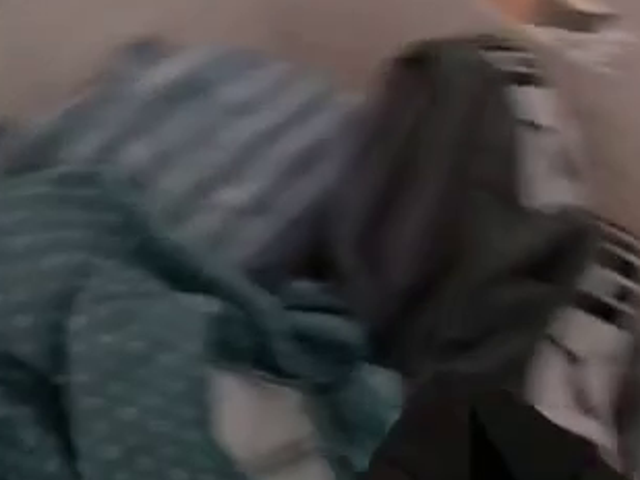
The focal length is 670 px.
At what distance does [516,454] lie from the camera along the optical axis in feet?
0.241

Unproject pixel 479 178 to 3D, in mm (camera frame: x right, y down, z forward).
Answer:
(64, -24, 264)

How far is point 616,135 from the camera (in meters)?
0.294

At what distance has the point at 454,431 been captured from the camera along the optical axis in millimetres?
79

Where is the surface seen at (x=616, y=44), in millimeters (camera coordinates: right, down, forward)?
(122, -81, 269)

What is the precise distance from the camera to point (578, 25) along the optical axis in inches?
10.81

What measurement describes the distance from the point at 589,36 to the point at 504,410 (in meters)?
0.234

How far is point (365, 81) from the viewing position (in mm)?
363

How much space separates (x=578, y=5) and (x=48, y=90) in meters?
0.211

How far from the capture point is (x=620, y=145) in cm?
29.5

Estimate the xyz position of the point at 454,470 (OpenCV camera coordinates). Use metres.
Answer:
(0.014, 0.025, 0.069)

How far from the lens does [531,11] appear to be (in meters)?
0.284

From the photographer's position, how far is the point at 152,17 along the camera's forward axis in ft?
0.977

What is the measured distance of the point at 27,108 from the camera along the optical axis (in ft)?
0.883
